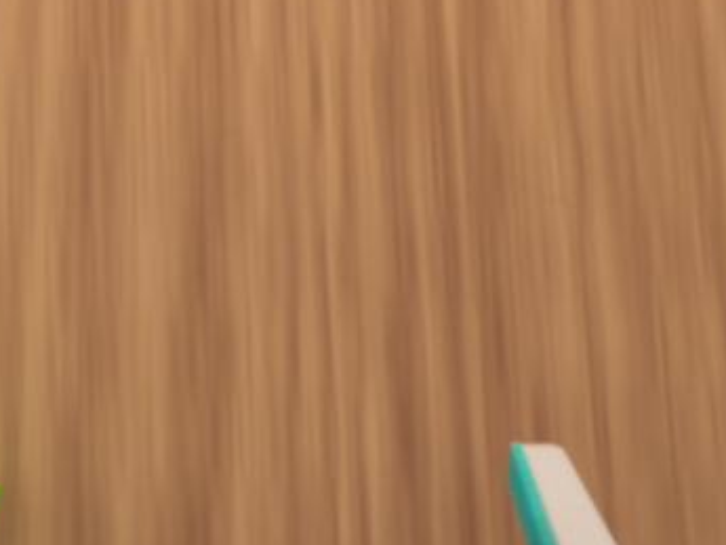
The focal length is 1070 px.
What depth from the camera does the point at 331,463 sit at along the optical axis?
192 mm

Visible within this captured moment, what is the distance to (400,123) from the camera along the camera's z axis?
201 mm

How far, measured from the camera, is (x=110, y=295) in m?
0.192

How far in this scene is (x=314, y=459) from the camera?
19.2 cm

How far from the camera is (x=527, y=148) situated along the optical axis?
7.98 inches

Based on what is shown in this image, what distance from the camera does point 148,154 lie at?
196 millimetres
